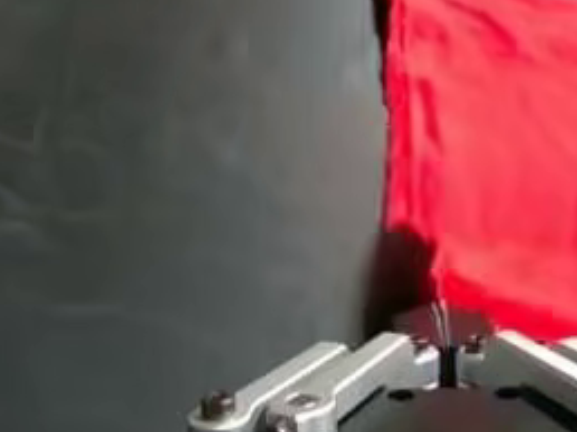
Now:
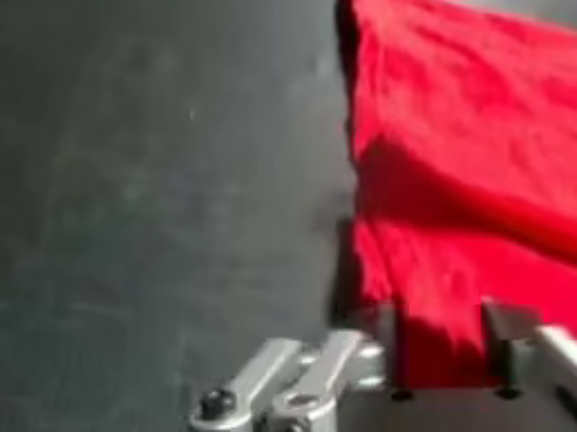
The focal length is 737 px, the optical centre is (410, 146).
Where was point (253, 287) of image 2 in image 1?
[327, 235]
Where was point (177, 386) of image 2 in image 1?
[274, 308]
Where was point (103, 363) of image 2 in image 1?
[216, 290]
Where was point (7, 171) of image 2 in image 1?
[122, 142]
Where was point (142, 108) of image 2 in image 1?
[223, 89]
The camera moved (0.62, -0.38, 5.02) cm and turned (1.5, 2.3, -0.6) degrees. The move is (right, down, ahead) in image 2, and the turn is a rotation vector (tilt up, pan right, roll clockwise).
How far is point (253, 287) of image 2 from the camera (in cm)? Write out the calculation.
In image 1: (327, 235)
Lens distortion: small
With the camera's turn undone = (327, 235) rotated by (-1.5, -2.3, 0.6) degrees = (296, 254)
Disparity in x = 296 - 253 = 43 px
Pixels from centre = 296 - 410 = -114 px
Depth = (focal length × move right - pixels from centre × move ahead) / disparity = (737 × 0.62 - (-114) × 5.02) / 43 = (456.94 - (-572.28)) / 43 = 1029.22 / 43 = 23.9 cm
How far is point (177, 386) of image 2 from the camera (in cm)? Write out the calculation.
In image 1: (274, 308)
Lens distortion: small
With the camera's turn undone = (274, 308) rotated by (-1.5, -2.3, 0.6) degrees = (240, 328)
Disparity in x = 240 - 177 = 63 px
Pixels from centre = 240 - 410 = -170 px
Depth = (focal length × move right - pixels from centre × move ahead) / disparity = (737 × 0.62 - (-170) × 5.02) / 63 = (456.94 - (-853.4)) / 63 = 1310.34 / 63 = 20.8 cm
